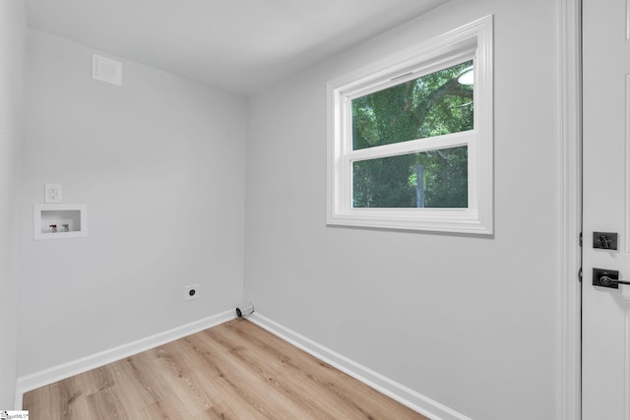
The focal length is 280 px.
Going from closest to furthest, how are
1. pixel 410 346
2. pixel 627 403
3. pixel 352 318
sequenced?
1. pixel 627 403
2. pixel 410 346
3. pixel 352 318

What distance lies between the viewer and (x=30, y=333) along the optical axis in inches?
68.8

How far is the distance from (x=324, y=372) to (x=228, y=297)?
4.25 ft

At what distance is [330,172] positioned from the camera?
2074 millimetres

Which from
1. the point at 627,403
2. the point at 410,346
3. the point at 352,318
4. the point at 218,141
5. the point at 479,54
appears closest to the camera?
the point at 627,403

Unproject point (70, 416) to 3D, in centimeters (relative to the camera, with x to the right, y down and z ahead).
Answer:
(-135, 114, 152)

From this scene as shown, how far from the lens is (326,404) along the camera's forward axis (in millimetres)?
1641

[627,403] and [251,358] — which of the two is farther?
[251,358]

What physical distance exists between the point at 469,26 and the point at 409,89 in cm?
44

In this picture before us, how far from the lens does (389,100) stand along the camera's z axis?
6.19 ft

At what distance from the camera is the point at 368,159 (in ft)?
6.50

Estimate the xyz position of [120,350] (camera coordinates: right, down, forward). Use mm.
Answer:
(-1476, 1069, 2090)

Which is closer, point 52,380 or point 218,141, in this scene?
point 52,380

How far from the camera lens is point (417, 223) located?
5.26 feet

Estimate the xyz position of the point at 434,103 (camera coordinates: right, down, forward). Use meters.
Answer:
(0.72, -0.64, 1.66)

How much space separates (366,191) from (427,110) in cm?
65

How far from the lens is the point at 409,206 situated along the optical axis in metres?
1.77

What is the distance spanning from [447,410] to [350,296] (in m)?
0.81

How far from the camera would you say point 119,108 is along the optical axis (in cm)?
208

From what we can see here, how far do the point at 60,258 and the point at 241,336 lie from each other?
1.45 metres

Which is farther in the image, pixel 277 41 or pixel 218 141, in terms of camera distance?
pixel 218 141

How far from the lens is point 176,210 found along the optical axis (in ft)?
7.93

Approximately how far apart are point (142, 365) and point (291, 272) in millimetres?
1269
